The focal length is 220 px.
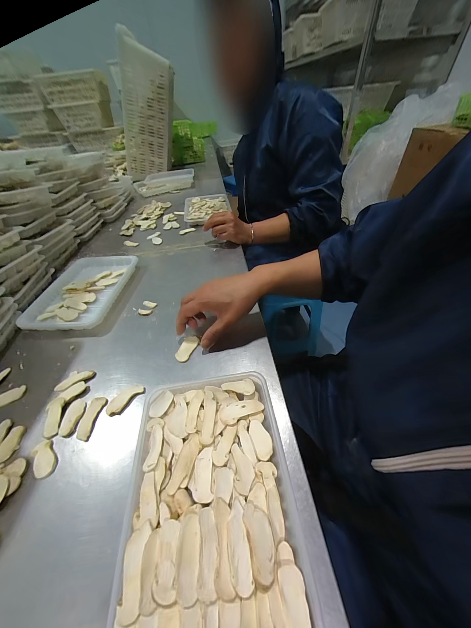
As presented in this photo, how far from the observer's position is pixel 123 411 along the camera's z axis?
0.302 metres

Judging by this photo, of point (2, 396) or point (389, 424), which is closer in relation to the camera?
point (389, 424)

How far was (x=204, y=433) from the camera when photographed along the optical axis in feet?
0.842

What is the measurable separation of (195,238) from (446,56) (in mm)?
2194

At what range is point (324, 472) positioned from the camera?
0.313 metres

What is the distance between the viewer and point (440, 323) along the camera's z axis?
0.169 m

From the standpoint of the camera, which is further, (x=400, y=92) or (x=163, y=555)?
(x=400, y=92)

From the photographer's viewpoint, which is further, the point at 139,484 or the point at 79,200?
the point at 79,200

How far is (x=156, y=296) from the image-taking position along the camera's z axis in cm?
47.4

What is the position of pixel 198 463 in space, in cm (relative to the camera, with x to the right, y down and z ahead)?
(-4.1, 16.4, 24.0)

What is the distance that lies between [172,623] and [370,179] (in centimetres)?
173.8

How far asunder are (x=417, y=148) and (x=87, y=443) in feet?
5.368

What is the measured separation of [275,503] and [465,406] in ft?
0.596

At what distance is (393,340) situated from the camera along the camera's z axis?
199mm

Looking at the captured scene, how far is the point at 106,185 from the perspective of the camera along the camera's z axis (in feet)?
2.735

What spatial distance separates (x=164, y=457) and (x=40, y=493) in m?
0.143

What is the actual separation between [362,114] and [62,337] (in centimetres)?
229.2

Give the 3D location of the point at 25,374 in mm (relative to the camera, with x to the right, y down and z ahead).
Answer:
(-347, 100, 363)

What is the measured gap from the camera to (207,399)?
0.284 m

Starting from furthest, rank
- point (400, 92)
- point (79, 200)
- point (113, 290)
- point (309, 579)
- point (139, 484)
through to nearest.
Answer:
point (400, 92) → point (79, 200) → point (113, 290) → point (139, 484) → point (309, 579)

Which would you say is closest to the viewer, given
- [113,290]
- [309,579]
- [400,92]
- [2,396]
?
[309,579]

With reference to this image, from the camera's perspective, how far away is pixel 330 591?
0.599 ft

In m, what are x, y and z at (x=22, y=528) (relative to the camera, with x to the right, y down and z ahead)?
(-0.220, 0.222, 0.227)
